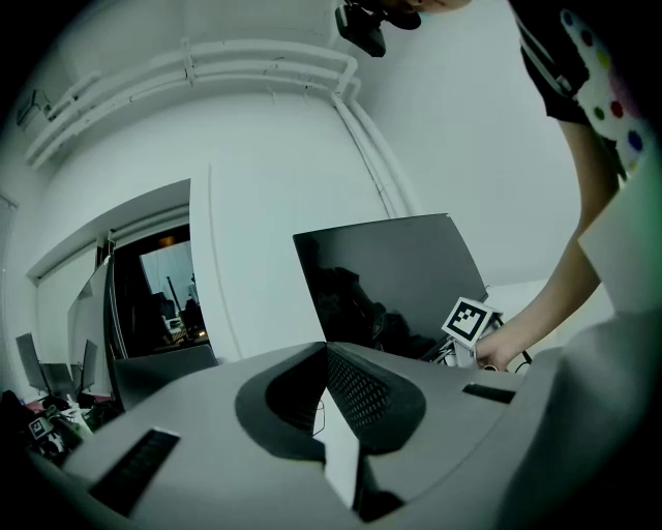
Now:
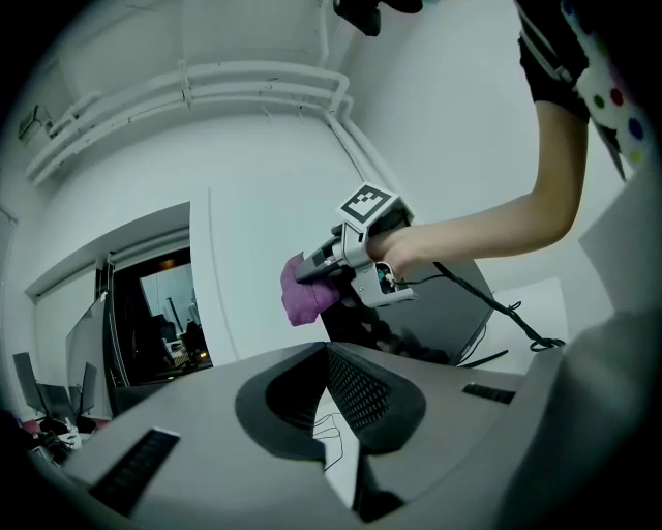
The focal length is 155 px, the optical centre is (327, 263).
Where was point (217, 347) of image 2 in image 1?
[214, 323]
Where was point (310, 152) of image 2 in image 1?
[313, 134]
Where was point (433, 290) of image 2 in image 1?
[426, 275]
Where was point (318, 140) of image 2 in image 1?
[322, 121]
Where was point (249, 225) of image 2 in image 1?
[249, 204]
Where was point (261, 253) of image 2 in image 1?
[259, 232]
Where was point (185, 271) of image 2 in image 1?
[185, 249]
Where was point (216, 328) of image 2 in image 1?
[214, 305]
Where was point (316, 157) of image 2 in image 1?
[318, 139]
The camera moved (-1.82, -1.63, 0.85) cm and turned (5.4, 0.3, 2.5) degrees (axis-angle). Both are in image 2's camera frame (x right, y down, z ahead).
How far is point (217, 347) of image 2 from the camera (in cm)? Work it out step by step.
Match in image 1: (214, 323)
Lens distortion: too large to triangulate
Depth: about 48.2 cm
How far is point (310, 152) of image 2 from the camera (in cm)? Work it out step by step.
Match in image 1: (313, 134)
Lens distortion: too large to triangulate
Depth: about 101.2 cm
